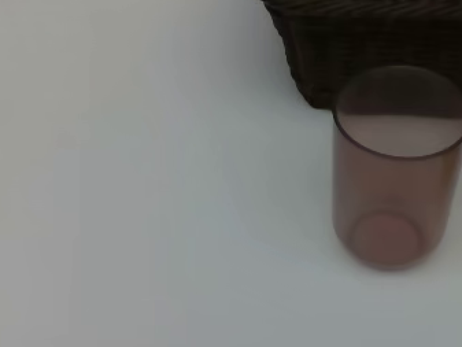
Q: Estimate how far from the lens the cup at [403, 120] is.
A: Around 39.8 centimetres.
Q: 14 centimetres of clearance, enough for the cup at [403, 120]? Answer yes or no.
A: Yes.
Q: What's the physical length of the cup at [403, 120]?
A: Around 10.8 centimetres.
